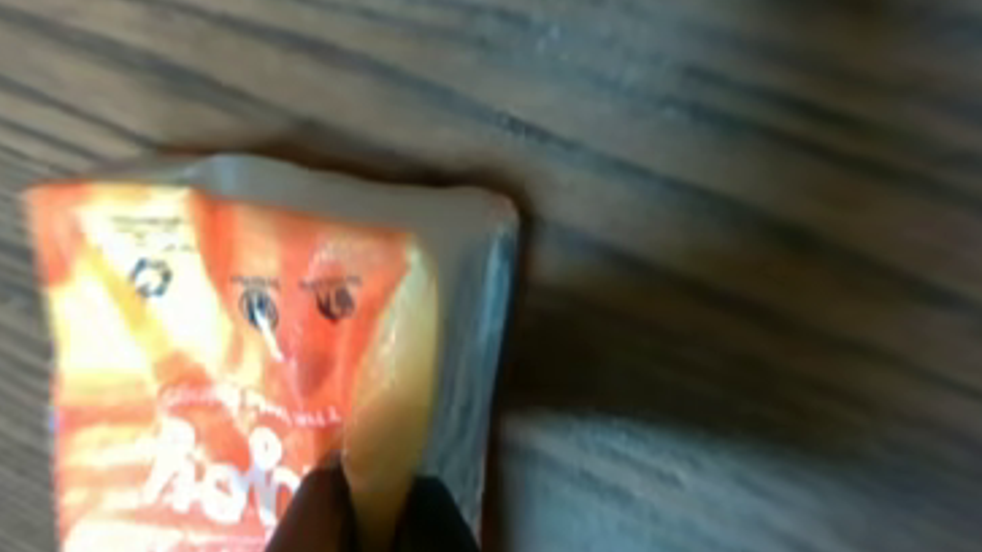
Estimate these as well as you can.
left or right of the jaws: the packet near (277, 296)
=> Left
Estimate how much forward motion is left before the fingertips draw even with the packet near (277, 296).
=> Approximately 1.2 centimetres
